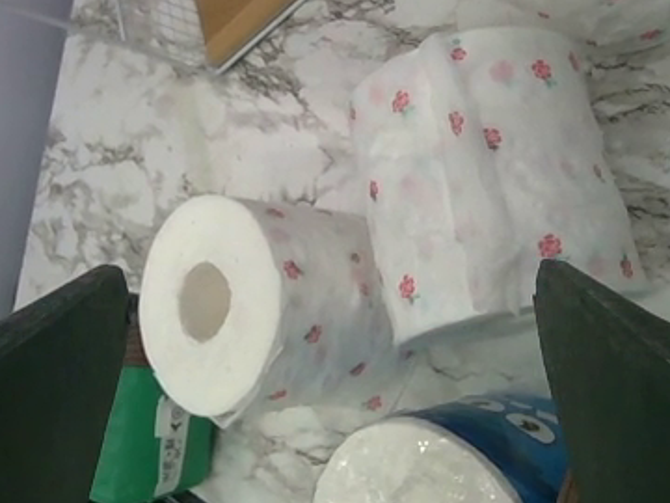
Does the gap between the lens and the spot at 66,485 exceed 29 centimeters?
nope
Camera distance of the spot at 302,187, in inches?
I'd estimate 19.1 inches.
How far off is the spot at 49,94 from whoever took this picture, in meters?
Roughly 0.790 meters.
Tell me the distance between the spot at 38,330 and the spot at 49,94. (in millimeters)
About 754 millimeters apart.
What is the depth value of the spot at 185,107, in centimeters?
I'd estimate 58.3 centimeters.
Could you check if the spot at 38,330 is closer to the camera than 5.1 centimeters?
nope
